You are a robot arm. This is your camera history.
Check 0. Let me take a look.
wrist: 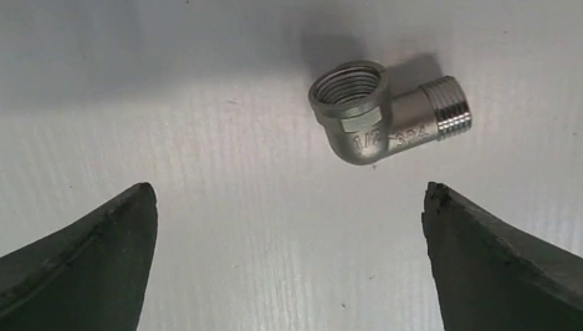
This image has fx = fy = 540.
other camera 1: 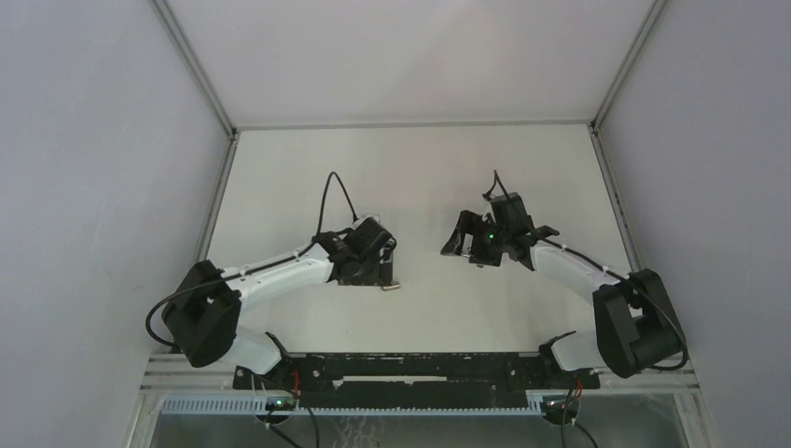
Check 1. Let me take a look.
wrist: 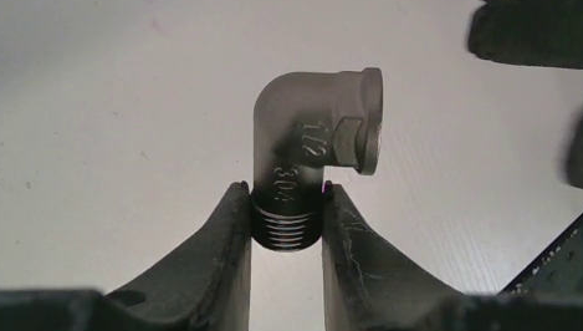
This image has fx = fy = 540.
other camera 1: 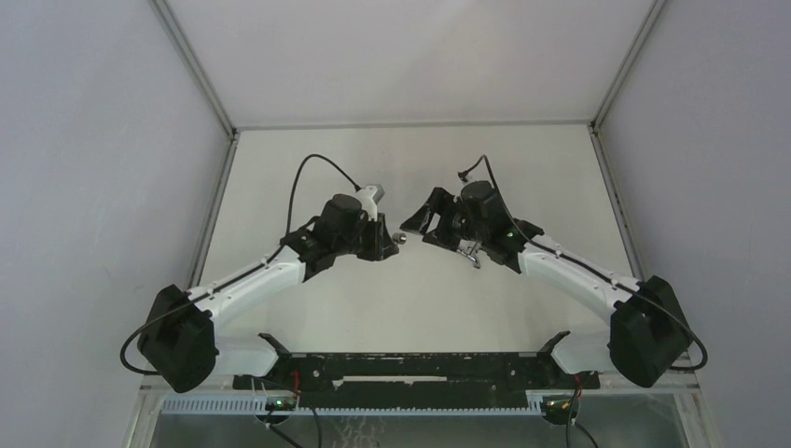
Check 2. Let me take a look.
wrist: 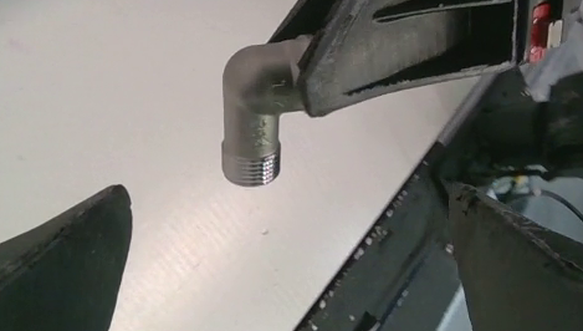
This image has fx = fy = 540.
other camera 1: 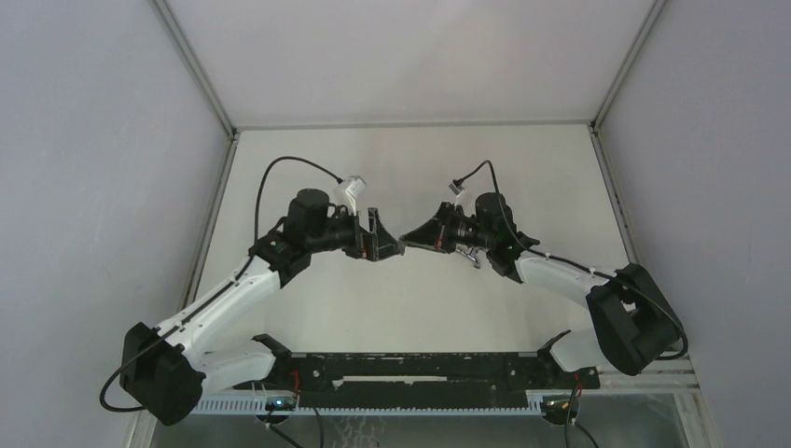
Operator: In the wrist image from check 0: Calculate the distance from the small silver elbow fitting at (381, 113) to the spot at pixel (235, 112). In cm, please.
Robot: Best guess: 4.9 centimetres.
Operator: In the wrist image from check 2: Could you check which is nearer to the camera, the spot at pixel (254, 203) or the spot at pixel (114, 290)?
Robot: Looks like the spot at pixel (114, 290).
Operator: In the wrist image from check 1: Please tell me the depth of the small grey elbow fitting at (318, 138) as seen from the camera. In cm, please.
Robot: 12.6 centimetres, roughly.
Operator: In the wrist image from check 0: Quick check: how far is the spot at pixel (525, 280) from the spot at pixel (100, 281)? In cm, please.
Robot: Somewhere around 7.8 centimetres.
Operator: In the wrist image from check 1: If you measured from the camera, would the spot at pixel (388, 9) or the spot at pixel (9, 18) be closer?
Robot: Should be the spot at pixel (9, 18).
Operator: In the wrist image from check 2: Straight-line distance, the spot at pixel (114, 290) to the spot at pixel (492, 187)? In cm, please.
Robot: Best guess: 48.1 centimetres.
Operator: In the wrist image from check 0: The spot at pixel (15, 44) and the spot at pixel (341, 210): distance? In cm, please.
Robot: Close to 12.5 centimetres.
